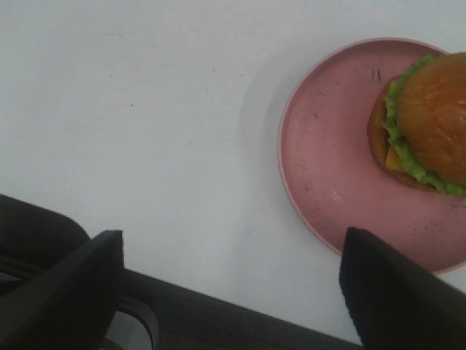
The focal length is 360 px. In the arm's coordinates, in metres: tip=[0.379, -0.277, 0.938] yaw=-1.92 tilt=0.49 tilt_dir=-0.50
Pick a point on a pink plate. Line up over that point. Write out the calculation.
Pink plate: pixel (328, 161)
Where the gripper would land: (208, 224)
Offset right in the picture ≈ 0.105 m
Offset up in the picture ≈ 0.056 m
Picture right, in the arm's axes = (cos(yaw), sin(yaw)) = (cos(-1.92), sin(-1.92)) = (-0.342, -0.940)
Picture up, in the arm's axes = (-sin(yaw), cos(yaw)) = (0.940, -0.342)
Move = offset right · picture right + offset up · picture up = 0.105 · (-0.342, -0.940) + 0.056 · (0.940, -0.342) = (0.017, -0.118) m
Target = tip + move = (0.379, -0.277) + (0.017, -0.118) = (0.396, -0.395) m
Length of the move = √(0.017² + (-0.118)²) = 0.119 m
Already lined up (within 0.02 m)? 0.119 ≥ 0.02, so no
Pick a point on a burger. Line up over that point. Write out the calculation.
Burger: pixel (426, 124)
Where the gripper would land: (208, 224)
Offset right in the picture ≈ 0.145 m
Offset up in the picture ≈ 0.073 m
Picture right, in the arm's axes = (cos(yaw), sin(yaw)) = (cos(-1.92), sin(-1.92)) = (-0.342, -0.940)
Picture up, in the arm's axes = (-sin(yaw), cos(yaw)) = (0.940, -0.342)
Move = offset right · picture right + offset up · picture up = 0.145 · (-0.342, -0.940) + 0.073 · (0.940, -0.342) = (0.019, -0.161) m
Target = tip + move = (0.379, -0.277) + (0.019, -0.161) = (0.398, -0.438) m
Length of the move = √(0.019² + (-0.161)²) = 0.162 m
Already lined up (within 0.02 m)? 0.162 ≥ 0.02, so no
